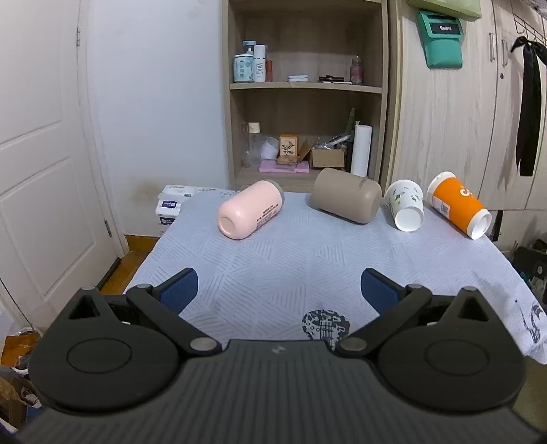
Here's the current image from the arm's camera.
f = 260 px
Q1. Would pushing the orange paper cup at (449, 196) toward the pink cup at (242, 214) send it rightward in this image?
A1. no

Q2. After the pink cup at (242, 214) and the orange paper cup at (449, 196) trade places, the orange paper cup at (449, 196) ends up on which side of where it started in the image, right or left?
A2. left

